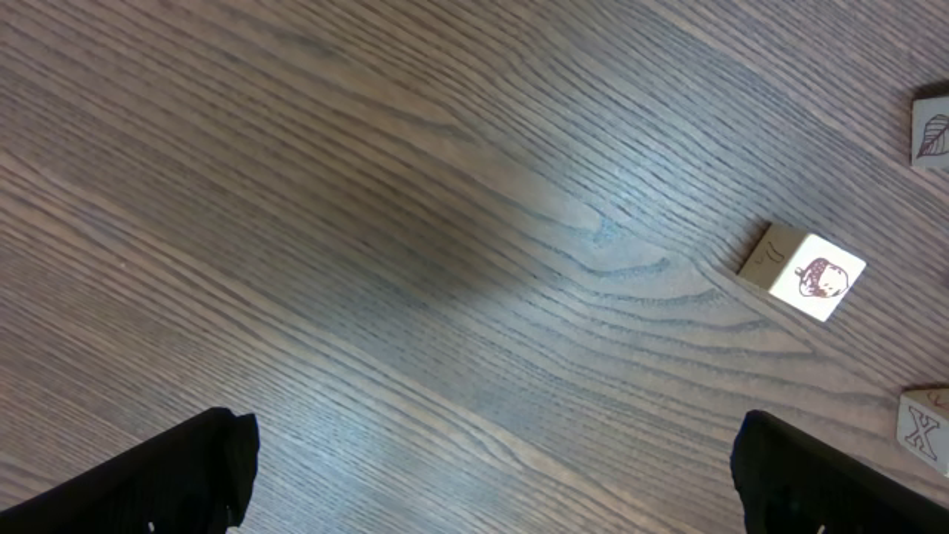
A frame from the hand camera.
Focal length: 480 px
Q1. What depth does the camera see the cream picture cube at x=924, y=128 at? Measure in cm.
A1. 21.2 centimeters, roughly.

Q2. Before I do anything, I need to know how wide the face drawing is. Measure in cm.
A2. Approximately 2.0 centimeters.

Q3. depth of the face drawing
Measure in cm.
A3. The depth is 20.6 centimeters.

